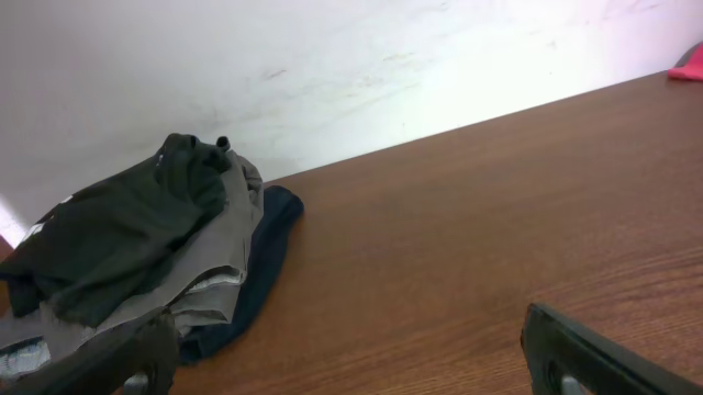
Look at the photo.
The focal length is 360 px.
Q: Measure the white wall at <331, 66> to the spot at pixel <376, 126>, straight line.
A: About 4.9 inches, straight-line.
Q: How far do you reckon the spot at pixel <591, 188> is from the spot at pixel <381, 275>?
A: Around 10.0 inches.
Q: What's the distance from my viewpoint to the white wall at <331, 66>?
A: Estimated at 21.7 inches.
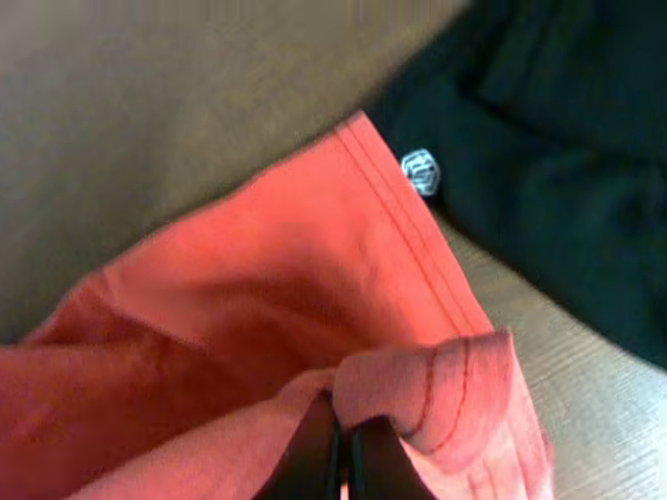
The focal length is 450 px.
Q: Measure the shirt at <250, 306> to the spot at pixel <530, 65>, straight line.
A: About 6.2 inches, straight-line.
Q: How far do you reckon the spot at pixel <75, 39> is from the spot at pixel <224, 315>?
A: Around 7.6 inches.
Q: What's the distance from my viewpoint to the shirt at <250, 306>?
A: Estimated at 7.9 inches.
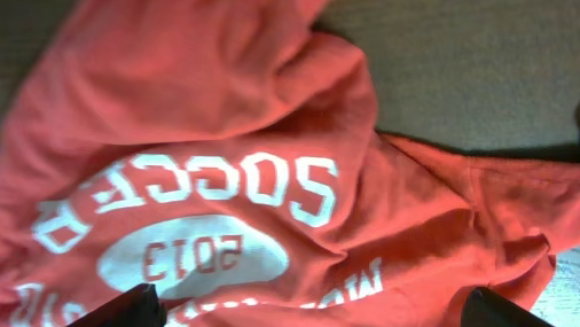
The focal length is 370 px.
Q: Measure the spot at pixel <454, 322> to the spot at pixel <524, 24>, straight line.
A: About 8.1 inches, straight-line.
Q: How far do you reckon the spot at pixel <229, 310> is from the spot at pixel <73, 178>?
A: Around 5.7 inches.
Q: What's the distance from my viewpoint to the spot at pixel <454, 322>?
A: Estimated at 10.2 inches.
